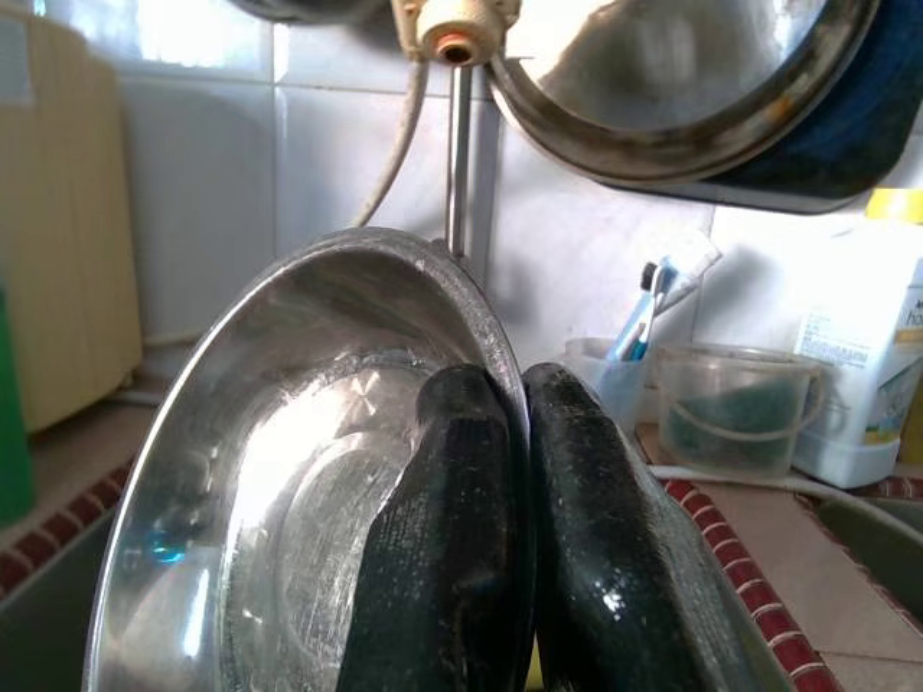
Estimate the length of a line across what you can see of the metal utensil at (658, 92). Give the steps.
True span ≈ 23.4 cm
Endpoints: (495, 92), (824, 92)
Span in the image = 824 - 495 = 329 px
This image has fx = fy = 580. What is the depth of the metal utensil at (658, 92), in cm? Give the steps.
Depth = focal length * true span / span in the image = 580 * 23.4 / 329 = 41.3 cm
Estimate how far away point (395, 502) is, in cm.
6.7
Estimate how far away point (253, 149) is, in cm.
48.8
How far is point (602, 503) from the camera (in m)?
0.062
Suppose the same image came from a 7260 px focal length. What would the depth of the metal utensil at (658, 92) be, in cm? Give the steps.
Depth = focal length * true span / span in the image = 7260 * 23.4 / 329 = 516.4 cm
